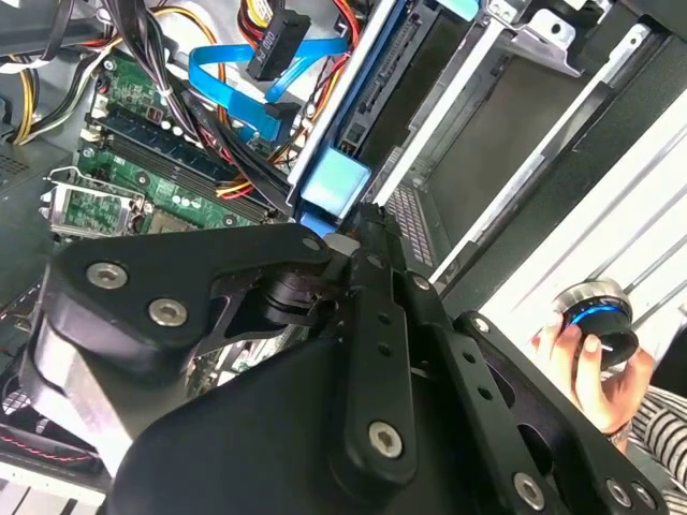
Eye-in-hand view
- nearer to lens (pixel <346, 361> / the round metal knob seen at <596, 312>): pixel <346, 361>
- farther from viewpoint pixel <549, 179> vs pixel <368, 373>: pixel <549, 179>
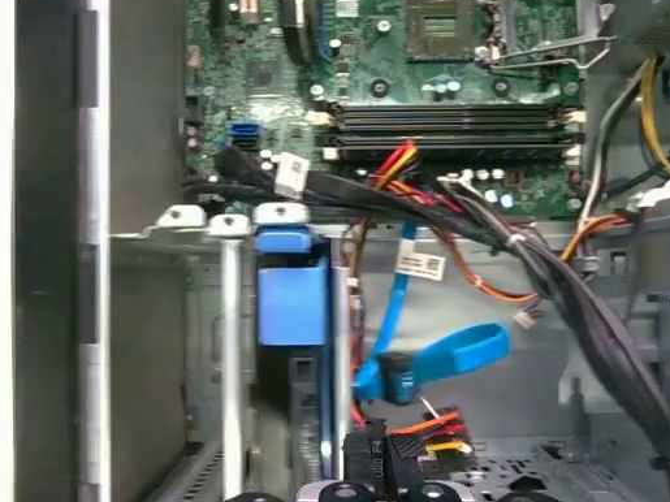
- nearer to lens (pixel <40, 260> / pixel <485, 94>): pixel <40, 260>
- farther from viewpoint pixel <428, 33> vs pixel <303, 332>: pixel <428, 33>
